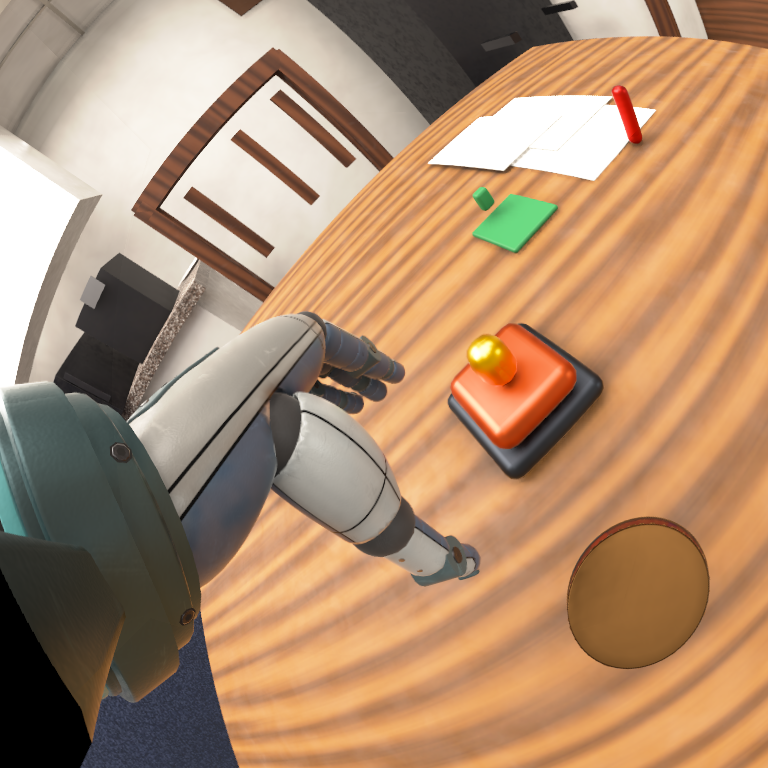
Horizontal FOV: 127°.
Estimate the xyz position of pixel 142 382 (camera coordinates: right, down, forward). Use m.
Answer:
(-1.050, -0.007, 1.252)

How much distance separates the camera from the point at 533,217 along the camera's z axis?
14.23 inches

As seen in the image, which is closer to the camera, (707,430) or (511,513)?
(707,430)

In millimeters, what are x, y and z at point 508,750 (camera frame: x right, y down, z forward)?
(95, 279, 143)

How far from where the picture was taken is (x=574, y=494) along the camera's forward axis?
8.82 inches

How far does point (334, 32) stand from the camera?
1.42 metres

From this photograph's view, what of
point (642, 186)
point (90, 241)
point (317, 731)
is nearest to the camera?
point (317, 731)

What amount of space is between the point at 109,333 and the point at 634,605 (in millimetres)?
1704

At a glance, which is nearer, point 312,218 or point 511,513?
point 511,513

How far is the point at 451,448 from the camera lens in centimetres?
31.7

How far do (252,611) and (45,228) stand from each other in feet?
6.12

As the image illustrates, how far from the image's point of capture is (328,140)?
1.03m

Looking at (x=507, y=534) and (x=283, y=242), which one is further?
(x=283, y=242)

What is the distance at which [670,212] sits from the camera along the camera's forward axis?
0.796ft

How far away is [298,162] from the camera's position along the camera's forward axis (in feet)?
6.33

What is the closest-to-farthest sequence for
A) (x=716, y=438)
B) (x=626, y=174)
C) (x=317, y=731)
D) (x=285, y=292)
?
1. (x=716, y=438)
2. (x=317, y=731)
3. (x=626, y=174)
4. (x=285, y=292)

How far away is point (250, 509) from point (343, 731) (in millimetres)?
368

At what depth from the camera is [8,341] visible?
3.562ft

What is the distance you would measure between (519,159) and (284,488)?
0.57 metres

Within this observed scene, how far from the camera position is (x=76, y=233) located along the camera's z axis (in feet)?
3.96

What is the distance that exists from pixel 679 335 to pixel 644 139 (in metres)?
0.32

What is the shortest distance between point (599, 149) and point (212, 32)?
244.1 centimetres

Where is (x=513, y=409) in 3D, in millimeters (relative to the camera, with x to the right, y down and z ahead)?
(94, 18, 238)
